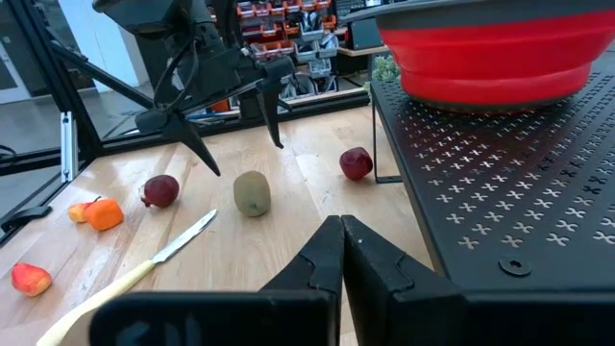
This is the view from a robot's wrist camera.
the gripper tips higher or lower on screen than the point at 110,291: higher
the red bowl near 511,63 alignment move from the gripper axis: 121 mm to the right, then 54 mm up
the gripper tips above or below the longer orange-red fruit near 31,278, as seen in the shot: above
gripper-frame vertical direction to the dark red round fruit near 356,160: down
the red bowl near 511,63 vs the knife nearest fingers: the red bowl
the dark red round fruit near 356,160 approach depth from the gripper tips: 310 mm
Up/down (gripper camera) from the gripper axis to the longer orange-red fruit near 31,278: down
